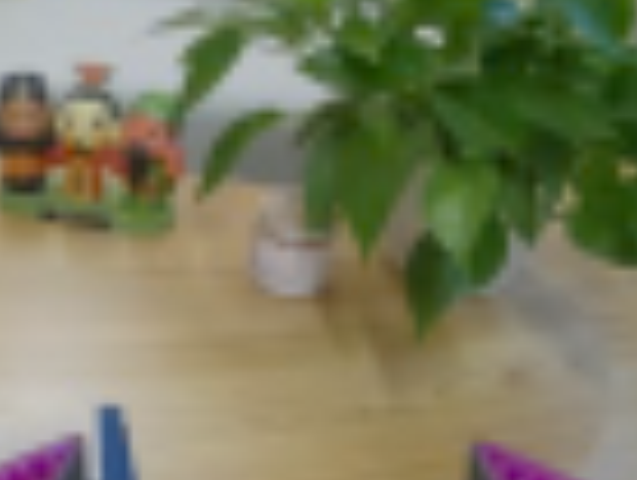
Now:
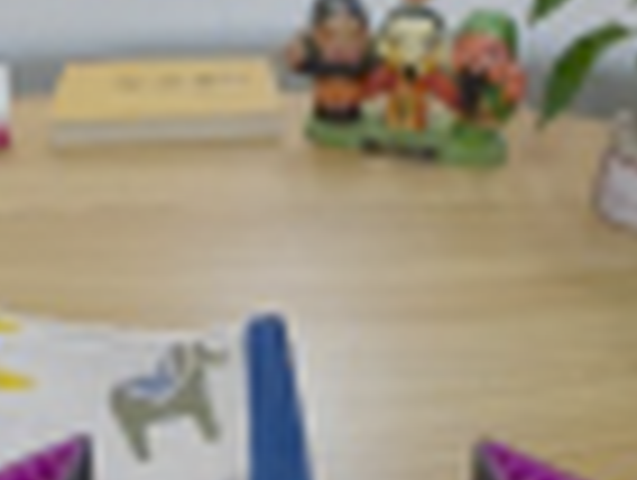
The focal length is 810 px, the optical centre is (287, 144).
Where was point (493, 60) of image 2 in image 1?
[154, 141]
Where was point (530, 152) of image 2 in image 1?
[195, 221]
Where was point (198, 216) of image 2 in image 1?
out of view
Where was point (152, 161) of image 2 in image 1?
out of view
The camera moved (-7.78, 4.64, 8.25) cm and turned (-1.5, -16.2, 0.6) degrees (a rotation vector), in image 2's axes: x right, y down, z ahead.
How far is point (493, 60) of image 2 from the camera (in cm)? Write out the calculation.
Match in image 1: (154, 141)
Lens distortion: small
Without the rotation = (154, 141) rotated by (1.5, 16.2, -0.6) degrees = (385, 120)
Parallax in x = 385 - 493 = -108 px
Pixels from centre = 385 - 287 = 98 px
Depth = (focal length * move right - pixels from centre * move ahead) / parallax = (810 * (-7.78) - 98 * 8.25) / (-108) = (-6301.8 - 808.5) / (-108) = -7110.3 / (-108) = 65.8 cm
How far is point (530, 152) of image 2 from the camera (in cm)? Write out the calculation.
Match in image 1: (195, 221)
Lens distortion: too large to triangulate
Depth ~ 70.0 cm
